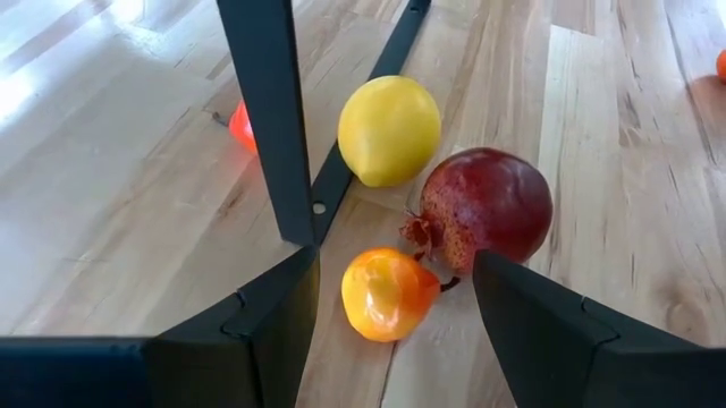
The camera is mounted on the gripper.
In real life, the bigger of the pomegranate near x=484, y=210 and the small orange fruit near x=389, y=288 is the pomegranate.
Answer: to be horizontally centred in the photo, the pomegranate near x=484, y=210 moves left.
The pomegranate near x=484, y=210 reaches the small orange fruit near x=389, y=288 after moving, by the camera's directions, 3.3 cm left, 2.6 cm down and 0.2 cm back.
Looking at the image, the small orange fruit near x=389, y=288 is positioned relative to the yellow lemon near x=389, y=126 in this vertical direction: down.
